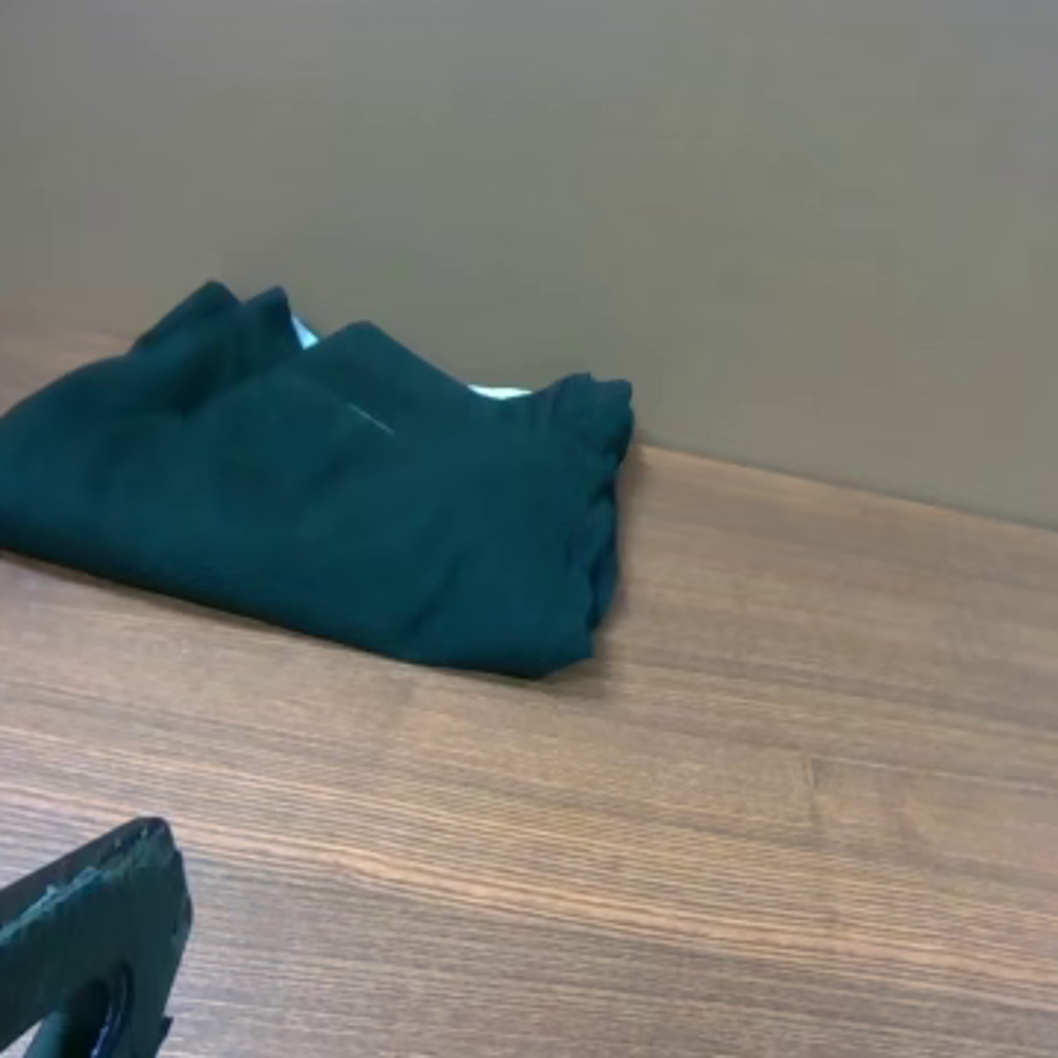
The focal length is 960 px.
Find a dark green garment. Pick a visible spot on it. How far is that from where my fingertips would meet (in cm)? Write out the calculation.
Where the fingertips would meet: pixel (644, 869), depth: about 9.5 cm
Dark green garment: pixel (295, 486), depth: about 43.1 cm
Ahead = object depth - fingertip depth = 43.1 - 9.5 = 33.6 cm
Right of the fingertips: about -16.2 cm
Down from the fingertips: about -5.4 cm
Distance = sqrt(ahead^2 + right^2 + down^2) = sqrt(33.6^2 + (-16.2)^2 + (-5.4)^2) = 37.7 cm
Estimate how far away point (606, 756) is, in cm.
37.0
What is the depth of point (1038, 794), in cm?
40.5
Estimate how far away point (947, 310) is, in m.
0.584
